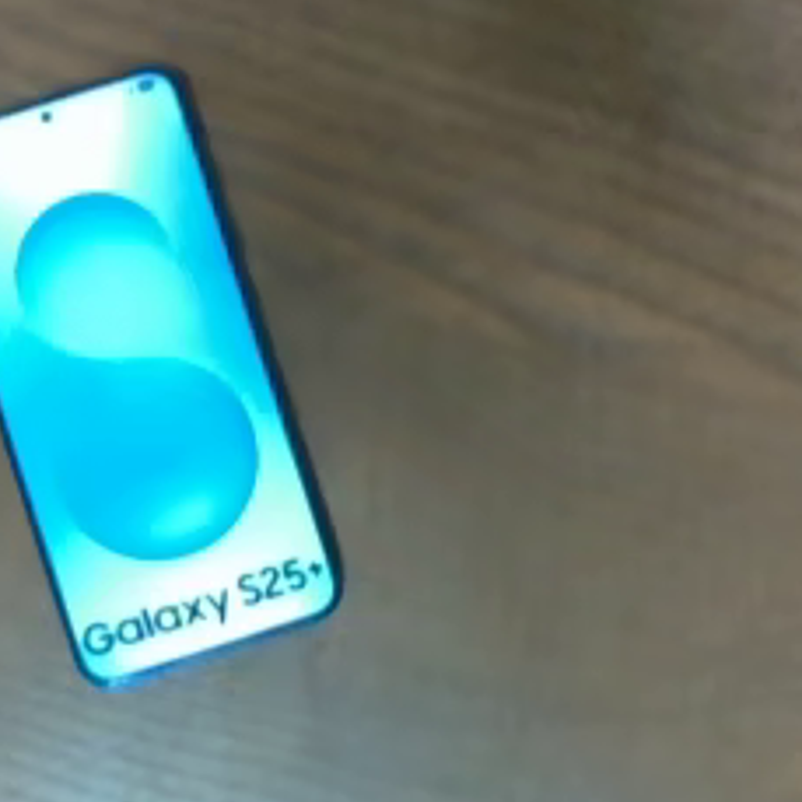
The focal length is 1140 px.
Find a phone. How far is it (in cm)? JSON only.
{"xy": [173, 499], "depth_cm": 30.7}
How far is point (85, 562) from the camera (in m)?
0.31
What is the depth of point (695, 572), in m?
0.32
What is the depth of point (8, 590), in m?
0.31
